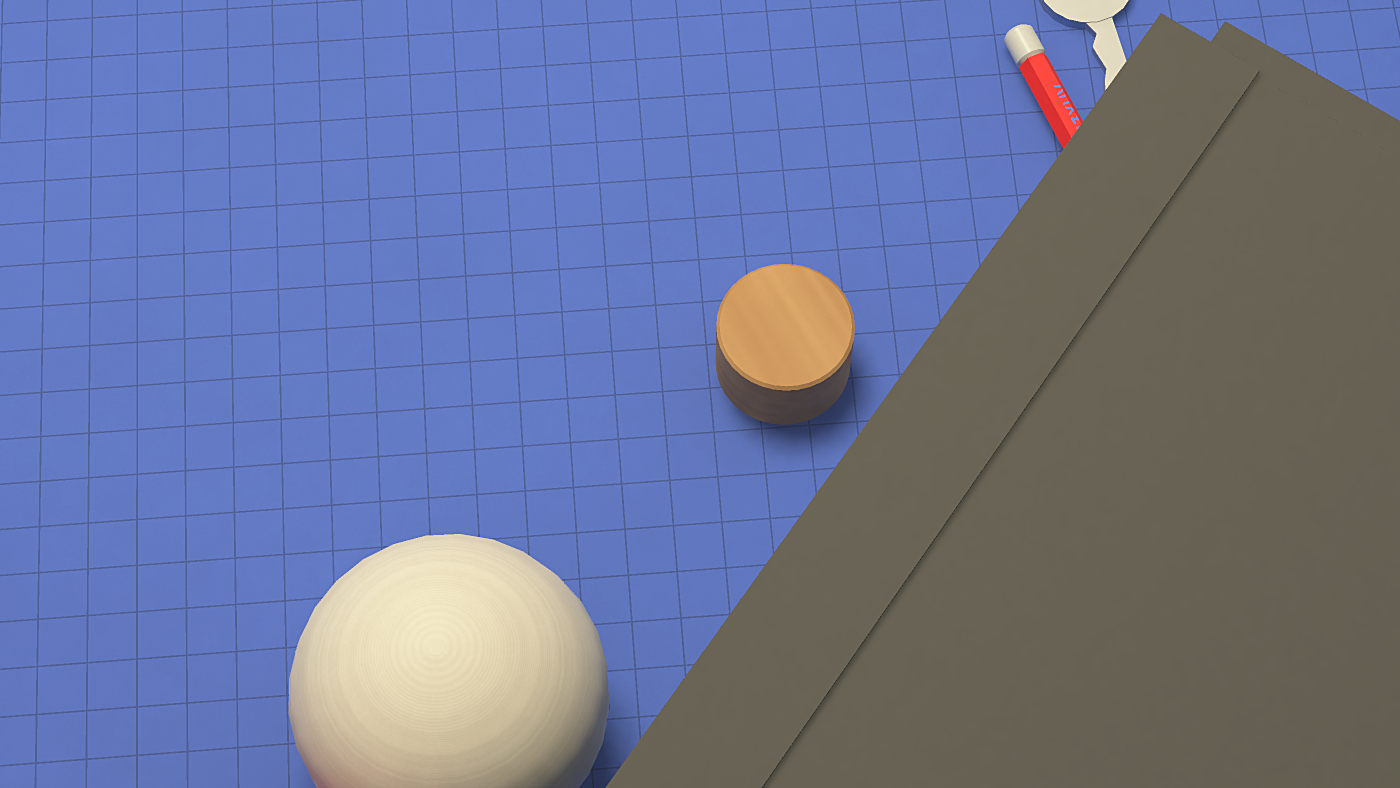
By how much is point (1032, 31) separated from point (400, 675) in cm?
23.6

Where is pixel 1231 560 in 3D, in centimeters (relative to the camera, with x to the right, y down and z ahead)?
(5.4, 1.7, 27.6)

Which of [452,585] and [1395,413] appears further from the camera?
[452,585]

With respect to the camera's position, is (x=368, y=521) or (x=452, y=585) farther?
(x=368, y=521)

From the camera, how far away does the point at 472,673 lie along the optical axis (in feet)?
1.743

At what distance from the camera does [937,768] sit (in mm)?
267

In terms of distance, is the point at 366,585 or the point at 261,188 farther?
the point at 261,188

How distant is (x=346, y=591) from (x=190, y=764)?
0.234 feet

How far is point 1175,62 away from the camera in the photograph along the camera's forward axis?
298 millimetres

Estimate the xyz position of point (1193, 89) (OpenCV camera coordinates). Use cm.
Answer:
(5.4, -3.4, 29.6)

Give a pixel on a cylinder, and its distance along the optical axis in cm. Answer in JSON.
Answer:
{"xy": [784, 343], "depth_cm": 60.7}

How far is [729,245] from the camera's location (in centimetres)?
64.0

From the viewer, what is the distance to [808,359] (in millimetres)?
605

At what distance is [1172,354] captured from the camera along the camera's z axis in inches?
11.21

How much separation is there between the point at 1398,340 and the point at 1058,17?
15.23 inches

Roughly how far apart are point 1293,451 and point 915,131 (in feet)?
1.241

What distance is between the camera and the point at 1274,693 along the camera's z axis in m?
0.270

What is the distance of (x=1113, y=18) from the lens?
662 mm
